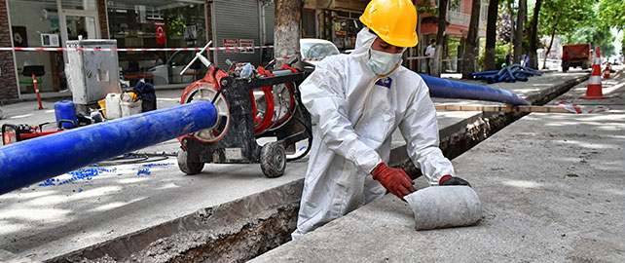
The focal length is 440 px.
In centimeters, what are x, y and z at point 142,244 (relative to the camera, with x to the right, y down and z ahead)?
(-100, 67, 259)

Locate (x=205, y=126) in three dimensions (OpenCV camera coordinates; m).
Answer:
(-0.85, -0.04, 3.51)

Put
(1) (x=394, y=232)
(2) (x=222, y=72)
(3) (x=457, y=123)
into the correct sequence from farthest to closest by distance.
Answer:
(3) (x=457, y=123), (2) (x=222, y=72), (1) (x=394, y=232)

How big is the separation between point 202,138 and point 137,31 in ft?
36.3

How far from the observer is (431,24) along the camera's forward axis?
87.6 feet

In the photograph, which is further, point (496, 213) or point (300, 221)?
point (300, 221)

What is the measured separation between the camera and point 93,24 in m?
12.2

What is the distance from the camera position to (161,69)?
1395 cm

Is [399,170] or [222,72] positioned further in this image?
[222,72]

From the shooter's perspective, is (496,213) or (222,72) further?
(222,72)

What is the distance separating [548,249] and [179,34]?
1416cm

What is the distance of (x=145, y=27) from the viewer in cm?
1368

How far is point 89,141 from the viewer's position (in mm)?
2617

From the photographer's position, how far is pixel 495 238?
2.21 m

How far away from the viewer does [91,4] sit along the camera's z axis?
1212 cm

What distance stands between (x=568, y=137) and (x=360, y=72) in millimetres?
3233

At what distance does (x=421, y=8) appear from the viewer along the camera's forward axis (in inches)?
779

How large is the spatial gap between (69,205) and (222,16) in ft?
42.7

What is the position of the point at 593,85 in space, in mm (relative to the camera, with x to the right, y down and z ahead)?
(5645, -929, 8875)

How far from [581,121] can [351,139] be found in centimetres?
467

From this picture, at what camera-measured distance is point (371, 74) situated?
2.71 m

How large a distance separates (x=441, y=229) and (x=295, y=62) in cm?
271

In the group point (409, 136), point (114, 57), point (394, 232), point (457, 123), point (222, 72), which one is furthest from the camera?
point (114, 57)
